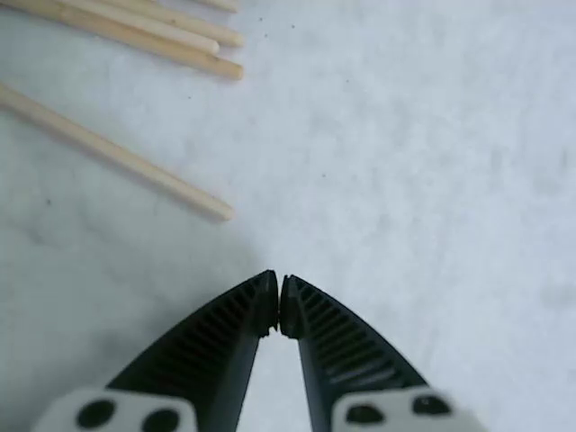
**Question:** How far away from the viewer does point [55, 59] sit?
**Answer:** 0.144 m

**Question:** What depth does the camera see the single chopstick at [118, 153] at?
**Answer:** 0.147 m

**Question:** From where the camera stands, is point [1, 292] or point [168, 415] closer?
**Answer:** Point [168, 415]

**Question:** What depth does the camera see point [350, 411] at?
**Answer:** 0.076 m

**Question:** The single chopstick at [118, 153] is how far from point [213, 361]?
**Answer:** 0.091 m

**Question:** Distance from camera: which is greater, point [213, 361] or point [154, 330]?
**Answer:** Point [154, 330]

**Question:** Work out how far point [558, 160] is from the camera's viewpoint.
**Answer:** 0.200 m

